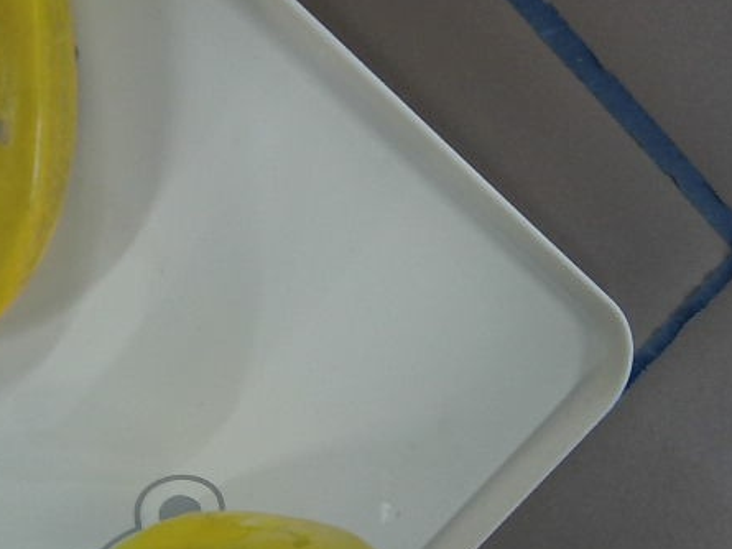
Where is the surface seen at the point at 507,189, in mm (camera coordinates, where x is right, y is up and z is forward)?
(52, 31, 287)

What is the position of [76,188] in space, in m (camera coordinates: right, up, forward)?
(-0.095, 0.029, 0.250)

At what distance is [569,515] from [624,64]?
190mm

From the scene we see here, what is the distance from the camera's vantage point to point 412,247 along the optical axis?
11.14 inches

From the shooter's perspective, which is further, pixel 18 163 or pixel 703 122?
pixel 703 122

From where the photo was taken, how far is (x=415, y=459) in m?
0.310

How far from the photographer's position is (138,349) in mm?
270

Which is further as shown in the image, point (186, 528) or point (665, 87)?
point (665, 87)

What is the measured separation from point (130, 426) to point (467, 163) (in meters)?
0.157

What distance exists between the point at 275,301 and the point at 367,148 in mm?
63

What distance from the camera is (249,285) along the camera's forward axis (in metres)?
0.273

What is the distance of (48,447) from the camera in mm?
272

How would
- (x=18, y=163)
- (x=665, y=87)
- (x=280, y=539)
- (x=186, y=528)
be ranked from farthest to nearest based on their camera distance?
(x=665, y=87) > (x=18, y=163) > (x=186, y=528) > (x=280, y=539)

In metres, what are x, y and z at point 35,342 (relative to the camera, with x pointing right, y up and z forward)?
(-0.115, -0.024, 0.260)

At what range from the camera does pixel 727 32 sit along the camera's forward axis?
0.951ft

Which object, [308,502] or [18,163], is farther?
[308,502]

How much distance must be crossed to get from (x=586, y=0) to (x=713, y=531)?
0.248 meters

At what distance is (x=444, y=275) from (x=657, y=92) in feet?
0.331

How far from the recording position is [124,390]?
272 mm

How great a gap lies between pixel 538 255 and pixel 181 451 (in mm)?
154

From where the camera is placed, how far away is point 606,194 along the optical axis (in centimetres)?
29.7

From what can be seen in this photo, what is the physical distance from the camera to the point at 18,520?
27.6 cm

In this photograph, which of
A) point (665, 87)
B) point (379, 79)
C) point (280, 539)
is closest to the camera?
point (280, 539)
